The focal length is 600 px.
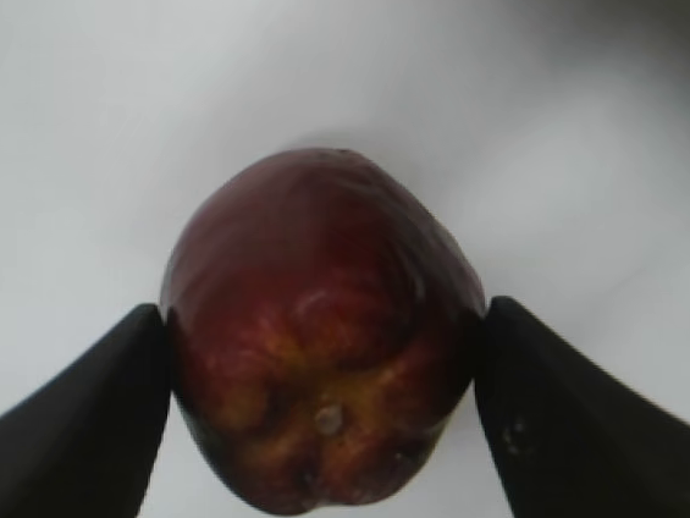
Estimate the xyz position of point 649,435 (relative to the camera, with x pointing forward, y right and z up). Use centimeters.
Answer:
(7.7, 3.7, -2.2)

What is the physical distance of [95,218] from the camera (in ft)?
0.566

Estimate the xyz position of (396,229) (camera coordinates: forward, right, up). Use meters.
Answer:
(0.109, 0.009, 0.005)

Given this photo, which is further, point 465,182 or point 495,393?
point 465,182

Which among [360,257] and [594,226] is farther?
[594,226]

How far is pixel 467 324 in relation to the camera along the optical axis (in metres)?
0.113

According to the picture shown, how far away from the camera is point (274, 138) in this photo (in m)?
0.163

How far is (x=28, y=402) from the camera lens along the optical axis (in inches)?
3.29

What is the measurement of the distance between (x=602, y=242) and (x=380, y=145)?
71 millimetres

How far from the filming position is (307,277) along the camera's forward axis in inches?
3.78

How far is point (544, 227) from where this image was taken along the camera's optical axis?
0.175 meters

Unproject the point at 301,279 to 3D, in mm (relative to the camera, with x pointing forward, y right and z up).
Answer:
(96, -7, -3)

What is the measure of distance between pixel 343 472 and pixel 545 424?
0.034 metres

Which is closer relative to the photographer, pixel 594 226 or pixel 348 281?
pixel 348 281

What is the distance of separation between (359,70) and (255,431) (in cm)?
9.8

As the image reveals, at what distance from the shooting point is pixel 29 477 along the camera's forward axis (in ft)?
0.218

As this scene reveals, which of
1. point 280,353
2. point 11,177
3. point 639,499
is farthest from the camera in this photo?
point 11,177

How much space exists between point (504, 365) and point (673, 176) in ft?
0.323

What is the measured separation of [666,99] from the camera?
159 millimetres

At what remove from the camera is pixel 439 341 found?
0.103 metres

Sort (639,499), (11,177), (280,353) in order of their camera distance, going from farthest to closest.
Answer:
(11,177)
(280,353)
(639,499)

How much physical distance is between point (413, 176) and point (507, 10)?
0.048 m

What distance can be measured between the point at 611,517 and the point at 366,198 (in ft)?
0.210
